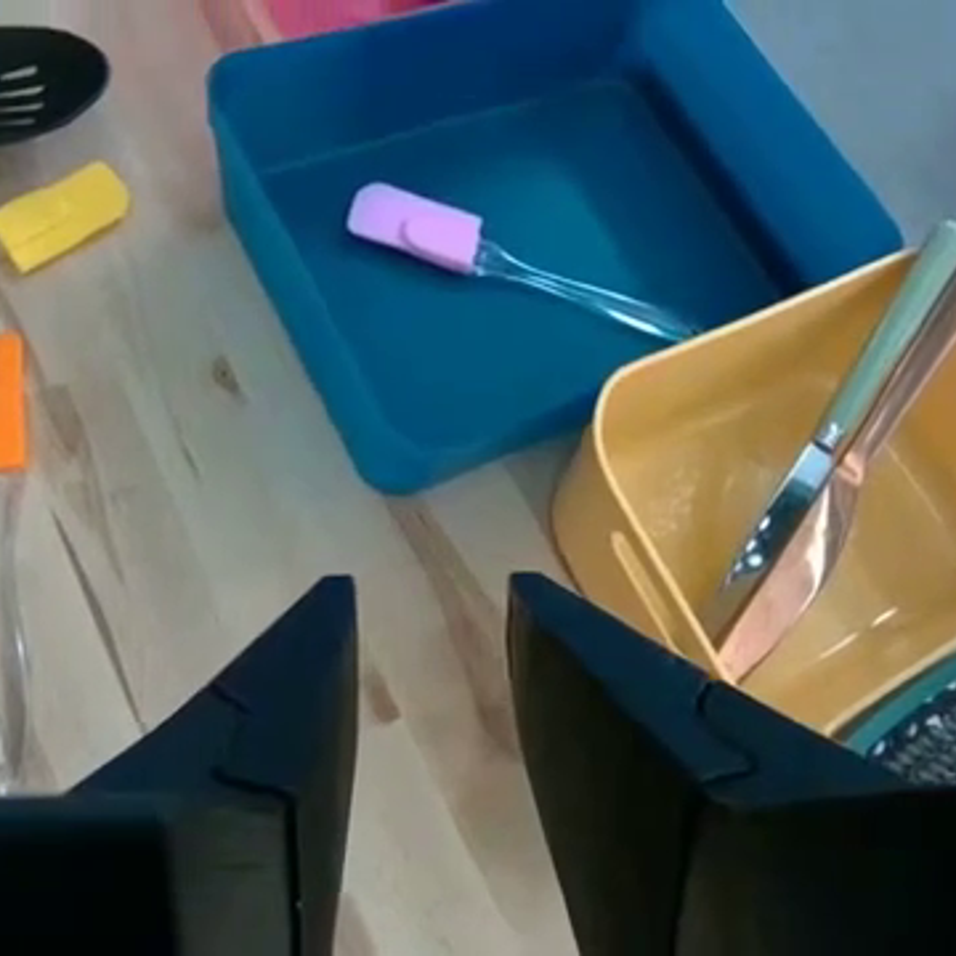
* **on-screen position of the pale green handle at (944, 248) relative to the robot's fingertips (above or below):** above
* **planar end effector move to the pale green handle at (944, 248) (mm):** 216 right / 20 up
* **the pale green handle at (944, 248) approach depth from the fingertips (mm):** 250
